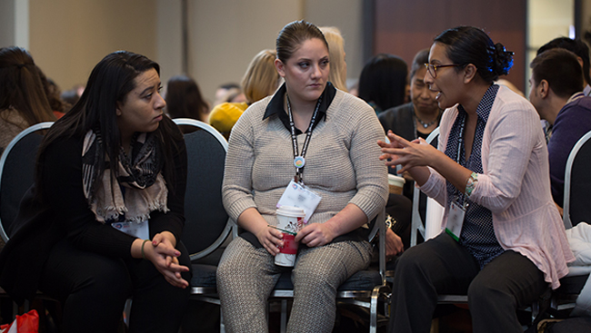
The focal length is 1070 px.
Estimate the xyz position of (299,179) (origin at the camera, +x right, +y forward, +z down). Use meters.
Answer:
(0.02, 4.14, 0.05)

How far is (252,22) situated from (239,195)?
40.7 feet

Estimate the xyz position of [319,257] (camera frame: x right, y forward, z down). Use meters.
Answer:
(0.09, 3.81, 0.32)

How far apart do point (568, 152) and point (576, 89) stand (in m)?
0.75

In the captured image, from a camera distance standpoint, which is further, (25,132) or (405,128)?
(405,128)

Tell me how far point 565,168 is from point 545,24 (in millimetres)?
12497

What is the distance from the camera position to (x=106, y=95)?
374 cm

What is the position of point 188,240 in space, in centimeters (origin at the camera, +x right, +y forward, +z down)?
(-47, 468, 33)

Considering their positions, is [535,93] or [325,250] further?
[535,93]

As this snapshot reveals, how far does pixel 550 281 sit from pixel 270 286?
3.33 ft

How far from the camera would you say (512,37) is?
1625cm

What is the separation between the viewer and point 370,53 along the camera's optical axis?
16594 mm

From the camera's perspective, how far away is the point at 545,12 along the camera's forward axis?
16.2m

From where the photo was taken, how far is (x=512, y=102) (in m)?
3.58

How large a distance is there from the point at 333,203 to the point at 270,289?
46cm

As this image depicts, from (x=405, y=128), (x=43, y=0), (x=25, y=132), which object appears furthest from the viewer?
(x=43, y=0)

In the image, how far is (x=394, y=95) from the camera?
7.14 meters

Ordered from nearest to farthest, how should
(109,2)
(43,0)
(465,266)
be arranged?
(465,266)
(43,0)
(109,2)

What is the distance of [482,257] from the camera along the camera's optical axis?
376cm

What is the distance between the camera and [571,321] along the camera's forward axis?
352 cm

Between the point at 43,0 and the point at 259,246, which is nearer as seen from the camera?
the point at 259,246

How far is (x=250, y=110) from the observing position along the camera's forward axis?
4.51 m

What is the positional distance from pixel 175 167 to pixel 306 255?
0.68 m
